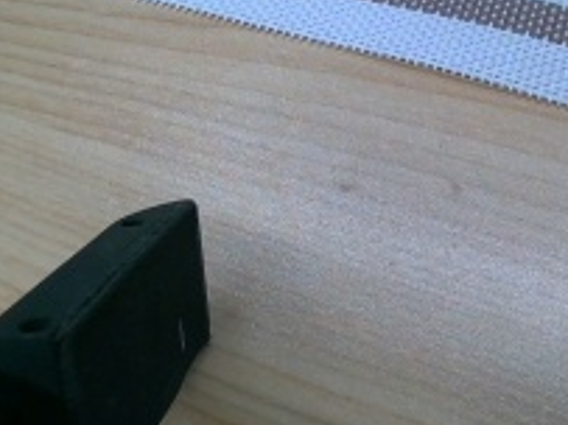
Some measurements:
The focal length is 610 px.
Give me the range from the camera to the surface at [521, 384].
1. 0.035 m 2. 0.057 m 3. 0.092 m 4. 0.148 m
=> 3
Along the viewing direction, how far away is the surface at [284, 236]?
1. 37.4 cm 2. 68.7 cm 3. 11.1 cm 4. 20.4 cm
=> 3
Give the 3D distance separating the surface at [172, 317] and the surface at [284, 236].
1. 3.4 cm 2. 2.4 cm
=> 1
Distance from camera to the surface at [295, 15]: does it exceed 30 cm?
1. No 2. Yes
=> 1
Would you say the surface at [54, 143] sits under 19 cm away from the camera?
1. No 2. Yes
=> 2
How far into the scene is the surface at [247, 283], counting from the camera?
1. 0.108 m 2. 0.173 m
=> 1
